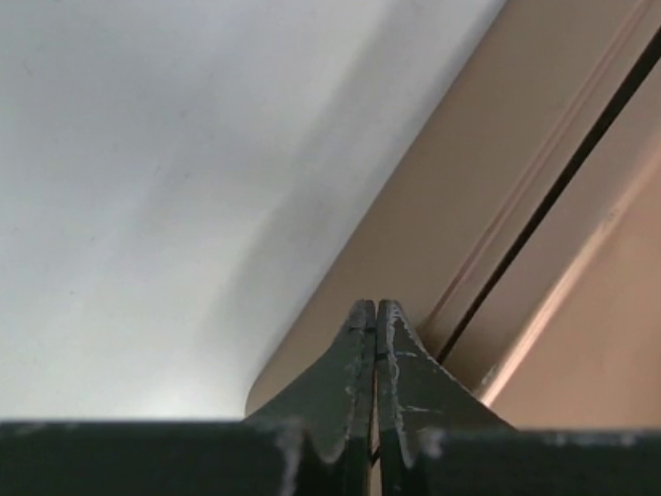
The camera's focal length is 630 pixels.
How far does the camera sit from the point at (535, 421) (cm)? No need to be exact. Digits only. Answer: 15
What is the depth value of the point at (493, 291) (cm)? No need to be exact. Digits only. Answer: 14
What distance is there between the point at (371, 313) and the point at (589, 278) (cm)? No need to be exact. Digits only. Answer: 5
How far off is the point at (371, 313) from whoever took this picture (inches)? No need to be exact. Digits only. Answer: 5
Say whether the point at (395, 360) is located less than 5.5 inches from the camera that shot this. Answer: yes
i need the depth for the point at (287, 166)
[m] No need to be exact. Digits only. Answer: 0.18
